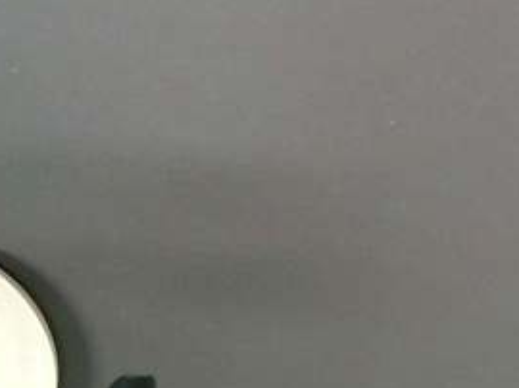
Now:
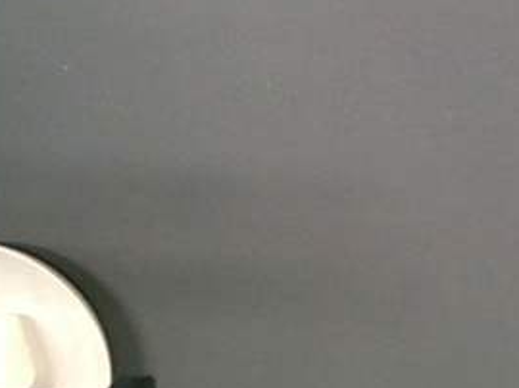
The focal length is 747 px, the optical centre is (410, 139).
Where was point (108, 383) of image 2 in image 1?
[57, 383]
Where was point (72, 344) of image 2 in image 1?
[20, 345]
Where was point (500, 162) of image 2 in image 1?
[443, 171]
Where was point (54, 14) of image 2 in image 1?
[2, 17]
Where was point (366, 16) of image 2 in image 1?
[309, 24]
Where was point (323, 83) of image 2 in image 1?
[268, 90]
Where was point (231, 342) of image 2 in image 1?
[178, 346]
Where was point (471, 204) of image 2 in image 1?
[415, 212]
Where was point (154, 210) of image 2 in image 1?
[102, 213]
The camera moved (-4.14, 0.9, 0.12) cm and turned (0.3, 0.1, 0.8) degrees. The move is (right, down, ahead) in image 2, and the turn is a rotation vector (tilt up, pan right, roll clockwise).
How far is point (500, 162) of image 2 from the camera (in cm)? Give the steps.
Match in image 1: (443, 171)
Lens distortion: small
Corrected for the turn = (443, 171) rotated by (-0.3, -0.1, -0.8) degrees = (442, 174)
Parallax in x = 442 - 500 = -58 px
Pixels from centre = 442 - 410 = 32 px
Depth = (focal length * move right - pixels from centre * move ahead) / parallax = (747 * (-4.14) - 32 * 0.12) / (-58) = (-3092.58 - 3.84) / (-58) = -3096.42 / (-58) = 53.4 cm
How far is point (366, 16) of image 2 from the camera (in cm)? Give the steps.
Match in image 1: (309, 24)
Lens distortion: small
Corrected for the turn = (309, 24) rotated by (-0.3, -0.1, -0.8) degrees = (306, 29)
Parallax in x = 306 - 366 = -60 px
Pixels from centre = 306 - 410 = -104 px
Depth = (focal length * move right - pixels from centre * move ahead) / parallax = (747 * (-4.14) - (-104) * 0.12) / (-60) = (-3092.58 - (-12.48)) / (-60) = -3080.1 / (-60) = 51.3 cm
